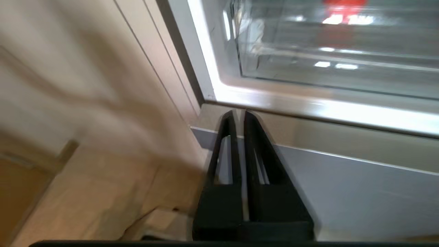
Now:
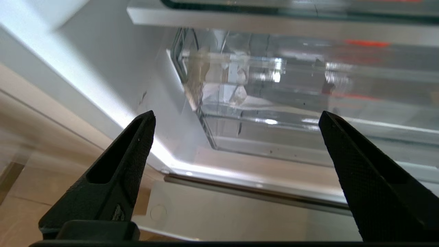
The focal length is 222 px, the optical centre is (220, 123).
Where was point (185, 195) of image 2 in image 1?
[225, 111]
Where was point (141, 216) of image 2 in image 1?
[197, 122]
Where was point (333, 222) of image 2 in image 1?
[320, 127]
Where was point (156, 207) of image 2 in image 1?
[207, 118]
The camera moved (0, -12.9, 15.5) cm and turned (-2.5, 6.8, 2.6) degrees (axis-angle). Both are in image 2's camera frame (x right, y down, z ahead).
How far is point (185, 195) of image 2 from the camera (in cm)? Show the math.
In image 1: (225, 111)
Lens distortion: small
With the camera's turn undone = (225, 111) rotated by (2.5, -6.8, -2.6) degrees = (198, 102)
Parallax in y = 102 - 195 = -93 px
Pixels from centre = 102 - 123 = -21 px
Depth = (focal length * move down - pixels from centre * move ahead) / parallax = (222 * (-12.9) - (-21) * 15.5) / (-93) = (-2863.8 - (-325.5)) / (-93) = -2538.3 / (-93) = 27.3 cm
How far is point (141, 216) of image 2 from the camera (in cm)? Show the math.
In image 1: (197, 122)
Lens distortion: small
With the camera's turn undone = (197, 122) rotated by (2.5, -6.8, -2.6) degrees = (170, 114)
Parallax in y = 114 - 216 = -102 px
Pixels from centre = 114 - 123 = -9 px
Depth = (focal length * move down - pixels from centre * move ahead) / parallax = (222 * (-12.9) - (-9) * 15.5) / (-102) = (-2863.8 - (-139.5)) / (-102) = -2724.3 / (-102) = 26.7 cm
